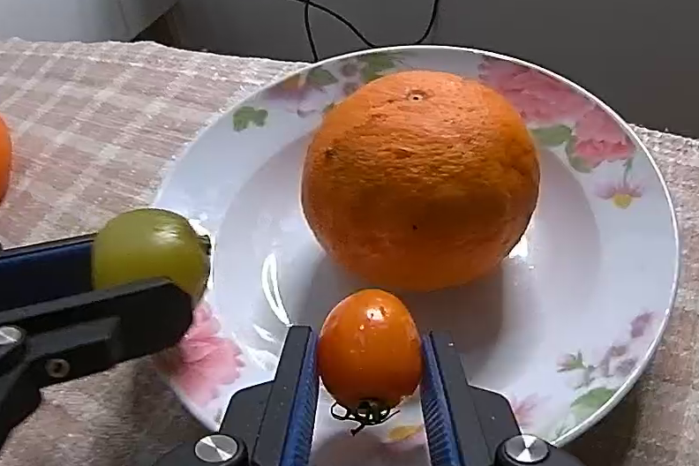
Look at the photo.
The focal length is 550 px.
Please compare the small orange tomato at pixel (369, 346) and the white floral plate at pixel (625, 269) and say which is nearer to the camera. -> The small orange tomato.
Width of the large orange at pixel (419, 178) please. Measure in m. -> 0.069 m.
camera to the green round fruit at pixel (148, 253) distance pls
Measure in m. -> 0.131 m.
